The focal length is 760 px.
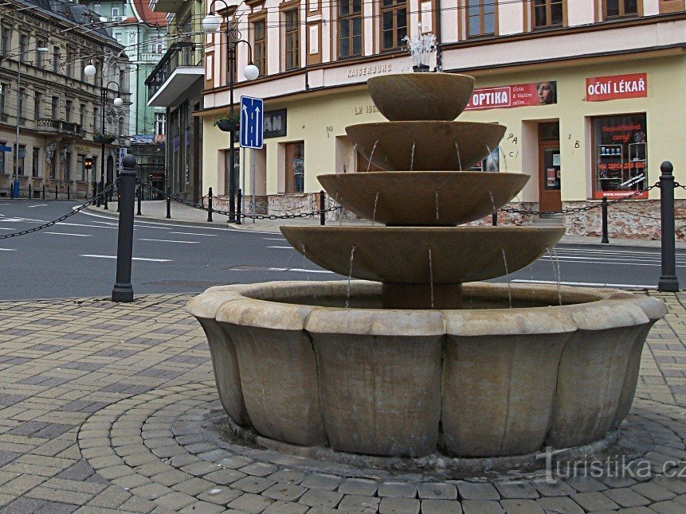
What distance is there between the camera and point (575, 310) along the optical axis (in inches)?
129

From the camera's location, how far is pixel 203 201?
3224cm

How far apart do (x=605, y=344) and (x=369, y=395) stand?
1094 millimetres

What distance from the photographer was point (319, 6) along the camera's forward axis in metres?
27.4

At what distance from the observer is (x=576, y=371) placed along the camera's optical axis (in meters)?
3.34

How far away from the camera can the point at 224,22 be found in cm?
3051

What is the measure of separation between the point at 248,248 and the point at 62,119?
54.7m

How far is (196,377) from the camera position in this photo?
5.31 meters

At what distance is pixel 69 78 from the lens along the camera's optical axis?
6564 centimetres

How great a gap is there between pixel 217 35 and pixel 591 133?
17091 millimetres

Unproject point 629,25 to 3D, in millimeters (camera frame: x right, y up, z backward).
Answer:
(7667, 6188, -19968)

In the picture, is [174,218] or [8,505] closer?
[8,505]

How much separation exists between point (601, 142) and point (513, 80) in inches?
128

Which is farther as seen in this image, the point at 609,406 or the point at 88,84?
the point at 88,84

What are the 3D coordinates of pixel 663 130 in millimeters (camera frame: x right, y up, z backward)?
(8483, 3366, -19797)

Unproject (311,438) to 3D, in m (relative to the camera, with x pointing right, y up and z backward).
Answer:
(-0.14, -0.83, -3.47)

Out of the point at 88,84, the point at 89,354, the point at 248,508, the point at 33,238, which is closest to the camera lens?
the point at 248,508

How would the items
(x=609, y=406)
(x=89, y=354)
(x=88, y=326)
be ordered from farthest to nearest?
(x=88, y=326) > (x=89, y=354) > (x=609, y=406)

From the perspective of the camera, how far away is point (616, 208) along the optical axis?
20323 mm

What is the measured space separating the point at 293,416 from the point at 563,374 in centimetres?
122

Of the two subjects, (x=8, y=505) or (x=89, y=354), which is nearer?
(x=8, y=505)

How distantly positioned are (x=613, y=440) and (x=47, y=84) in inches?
2602

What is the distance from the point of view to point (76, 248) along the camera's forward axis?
1521 cm
